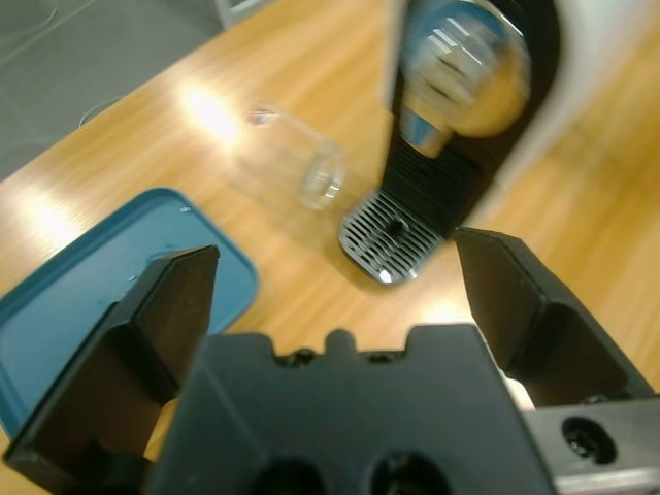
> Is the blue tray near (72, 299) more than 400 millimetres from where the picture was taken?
no
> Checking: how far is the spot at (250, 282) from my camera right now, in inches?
roughly 11.4 inches
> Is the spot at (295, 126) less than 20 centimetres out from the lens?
no
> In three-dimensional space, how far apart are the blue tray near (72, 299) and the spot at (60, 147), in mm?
roughly 196 millimetres
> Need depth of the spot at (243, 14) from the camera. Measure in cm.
roughly 146.2 centimetres
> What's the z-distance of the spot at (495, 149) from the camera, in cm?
roughly 17.8 centimetres
